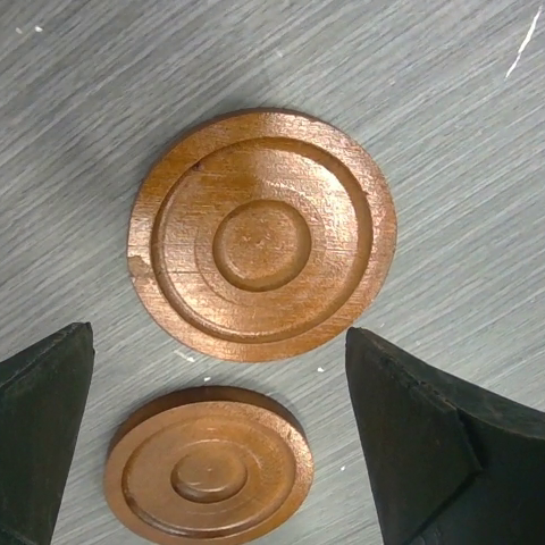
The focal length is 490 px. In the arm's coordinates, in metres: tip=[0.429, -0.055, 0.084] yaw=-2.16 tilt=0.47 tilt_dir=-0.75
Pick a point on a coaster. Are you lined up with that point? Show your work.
Coaster: at (263, 224)
Where the gripper would land: (208, 263)
Offset right in the image ≈ 0.023 m
Offset up in the image ≈ 0.016 m
Image right, in the arm's axes = (cos(yaw), sin(yaw)) = (cos(-2.16), sin(-2.16)) = (-0.556, -0.831)
Image up, in the arm's axes = (-sin(yaw), cos(yaw)) = (0.831, -0.556)
Move = offset right × image right + offset up × image up = 0.023 × (-0.556, -0.831) + 0.016 × (0.831, -0.556) = (0.001, -0.028) m
Goal = tip + move = (0.429, -0.055) + (0.001, -0.028) = (0.430, -0.083) m
Distance to move = √(0.001² + (-0.028)²) = 0.028 m
Lined up (within 0.02 m)? 0.028 ≥ 0.02, so no
